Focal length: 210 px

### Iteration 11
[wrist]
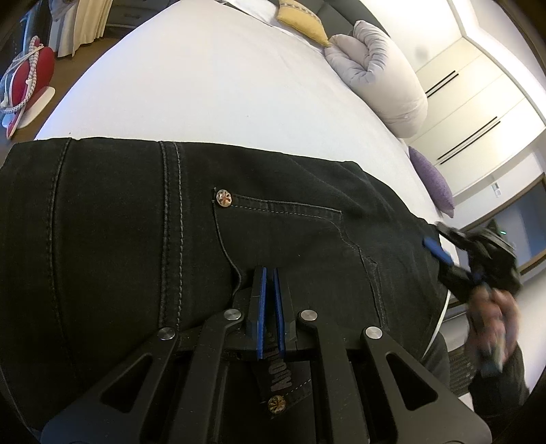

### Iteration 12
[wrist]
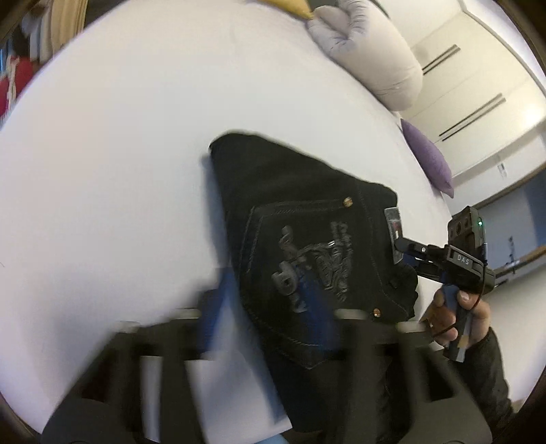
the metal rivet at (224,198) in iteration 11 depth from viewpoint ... 13.3 cm
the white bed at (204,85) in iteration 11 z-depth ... 21.0 cm
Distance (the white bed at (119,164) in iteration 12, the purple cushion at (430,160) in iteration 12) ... 104.5 cm
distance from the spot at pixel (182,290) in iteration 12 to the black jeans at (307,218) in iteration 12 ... 12.5 cm
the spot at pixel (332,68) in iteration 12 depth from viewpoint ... 63.4 cm
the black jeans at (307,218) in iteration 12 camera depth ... 19.3 cm
